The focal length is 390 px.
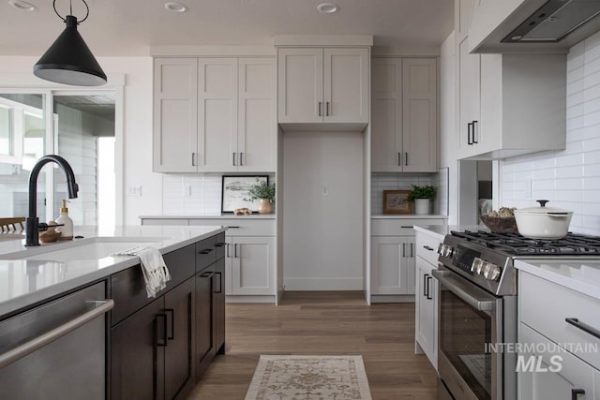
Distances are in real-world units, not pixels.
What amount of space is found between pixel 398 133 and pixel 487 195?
3.58 ft

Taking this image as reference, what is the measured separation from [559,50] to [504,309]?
1.46 meters

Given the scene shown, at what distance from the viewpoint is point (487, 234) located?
1874mm

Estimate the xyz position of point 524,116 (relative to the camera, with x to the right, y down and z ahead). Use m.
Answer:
(1.18, -0.44, 2.07)

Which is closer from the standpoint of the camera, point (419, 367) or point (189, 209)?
point (419, 367)

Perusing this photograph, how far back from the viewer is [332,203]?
452 centimetres

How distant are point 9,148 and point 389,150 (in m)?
4.27

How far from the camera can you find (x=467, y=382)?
1.61 metres

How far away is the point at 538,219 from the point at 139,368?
1675 mm

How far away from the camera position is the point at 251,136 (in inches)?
165

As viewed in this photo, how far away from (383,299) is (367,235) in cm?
67

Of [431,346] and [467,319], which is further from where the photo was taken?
[431,346]

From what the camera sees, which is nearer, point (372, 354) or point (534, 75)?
point (534, 75)

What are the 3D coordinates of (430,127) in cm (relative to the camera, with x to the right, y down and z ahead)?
(139, -77, 419)

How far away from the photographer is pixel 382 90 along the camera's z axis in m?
4.21

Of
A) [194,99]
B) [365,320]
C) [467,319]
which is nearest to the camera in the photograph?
[467,319]

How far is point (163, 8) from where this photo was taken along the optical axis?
3.37 metres

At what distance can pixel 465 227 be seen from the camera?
2.52 meters

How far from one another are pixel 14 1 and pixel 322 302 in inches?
149

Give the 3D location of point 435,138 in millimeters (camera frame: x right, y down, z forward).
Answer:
(1441, -658, 4188)

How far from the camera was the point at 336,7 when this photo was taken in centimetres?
330

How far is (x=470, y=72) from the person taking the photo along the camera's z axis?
8.22 ft

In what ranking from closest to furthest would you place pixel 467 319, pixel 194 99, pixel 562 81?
pixel 467 319 < pixel 562 81 < pixel 194 99
